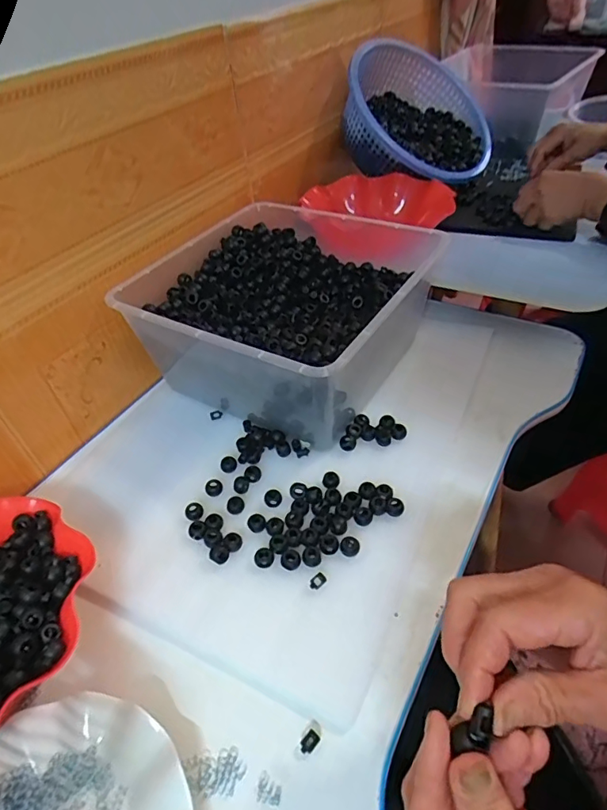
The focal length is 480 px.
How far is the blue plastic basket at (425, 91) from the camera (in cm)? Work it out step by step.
Edges: (342, 127), (488, 127)
Physical size: about 25.4 cm
Size in the image = 488 - 342 = 146 px
Depth = focal length * physical size / size in the image = 480 * 25.4 / 146 = 83.5 cm
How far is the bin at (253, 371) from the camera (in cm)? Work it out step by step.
Edges: (119, 285), (381, 386)
Physical size: about 35.4 cm
Size in the image = sqrt((381 - 119)^2 + (386 - 285)^2) = 281 px
Depth = focal length * physical size / size in the image = 480 * 35.4 / 281 = 60.5 cm
